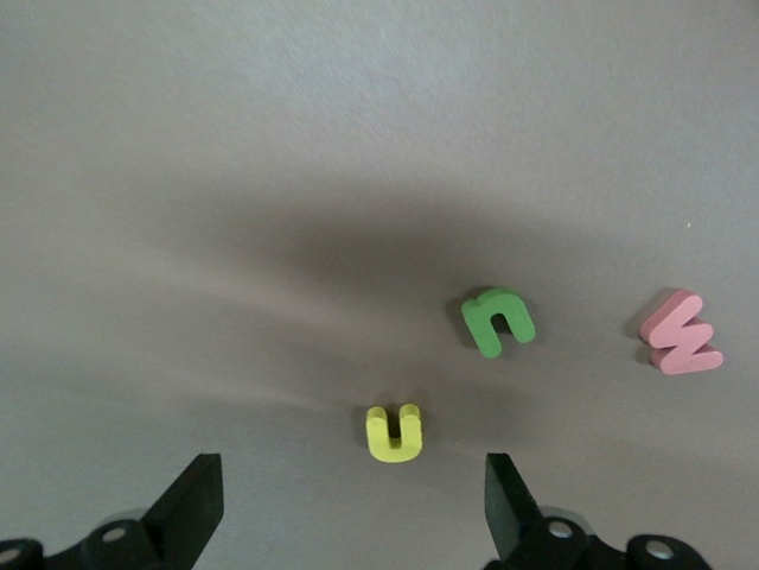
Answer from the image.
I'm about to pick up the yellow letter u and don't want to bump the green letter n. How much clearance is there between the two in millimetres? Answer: 38 mm
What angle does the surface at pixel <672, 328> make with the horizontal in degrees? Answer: 1 degree
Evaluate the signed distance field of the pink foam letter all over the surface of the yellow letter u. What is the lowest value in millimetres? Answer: 94 mm
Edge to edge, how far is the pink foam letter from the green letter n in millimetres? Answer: 43 mm
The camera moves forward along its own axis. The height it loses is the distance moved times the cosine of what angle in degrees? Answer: 19 degrees
